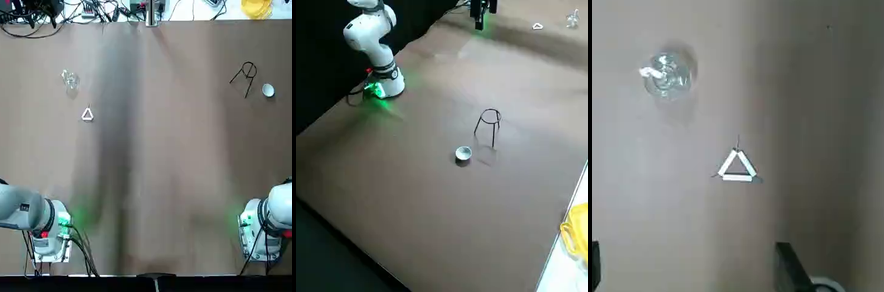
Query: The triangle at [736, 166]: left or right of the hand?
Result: Right.
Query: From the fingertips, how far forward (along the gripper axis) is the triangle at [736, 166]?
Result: 42.1 centimeters.
